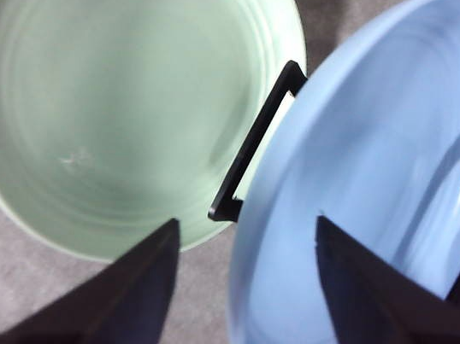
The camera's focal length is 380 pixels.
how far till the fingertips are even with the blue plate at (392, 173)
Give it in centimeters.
Approximately 7.1 cm

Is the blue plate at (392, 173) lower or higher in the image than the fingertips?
Higher

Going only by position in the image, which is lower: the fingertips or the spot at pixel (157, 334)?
The spot at pixel (157, 334)

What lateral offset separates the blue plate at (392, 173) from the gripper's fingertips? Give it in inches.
Right 2.9 in

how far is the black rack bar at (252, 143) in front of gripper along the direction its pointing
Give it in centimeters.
Approximately 10.4 cm

